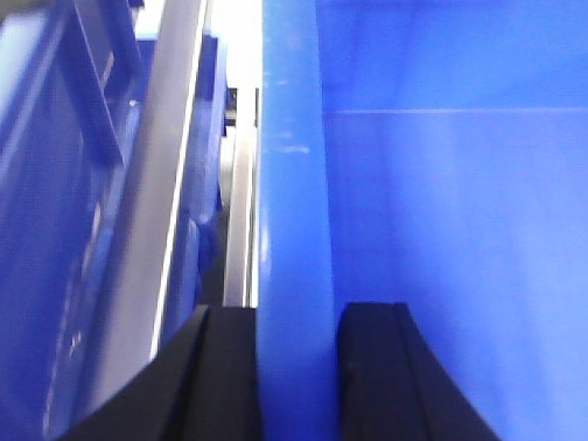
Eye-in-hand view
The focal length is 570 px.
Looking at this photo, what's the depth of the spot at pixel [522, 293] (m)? Roughly 0.290 metres from the viewpoint.
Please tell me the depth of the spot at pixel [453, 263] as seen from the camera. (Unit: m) The camera is 0.294 metres from the spot at pixel [453, 263].
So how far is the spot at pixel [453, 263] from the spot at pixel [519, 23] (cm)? approx 11.9 centimetres
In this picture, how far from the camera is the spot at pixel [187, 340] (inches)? The depth is 3.9 inches.
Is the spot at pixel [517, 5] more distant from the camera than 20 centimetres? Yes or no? Yes.
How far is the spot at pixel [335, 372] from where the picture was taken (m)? Roughly 0.097 metres from the viewpoint.
